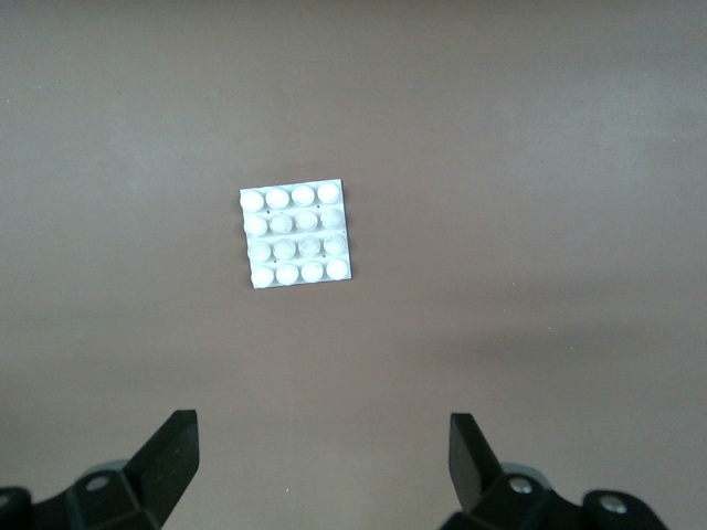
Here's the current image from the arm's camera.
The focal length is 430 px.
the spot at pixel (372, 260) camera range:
55.6 cm
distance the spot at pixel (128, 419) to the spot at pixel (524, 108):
66.6 cm
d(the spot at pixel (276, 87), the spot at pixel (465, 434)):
49.4 cm
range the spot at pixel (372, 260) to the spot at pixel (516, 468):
35.7 cm
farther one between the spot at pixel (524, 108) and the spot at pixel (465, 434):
The spot at pixel (524, 108)
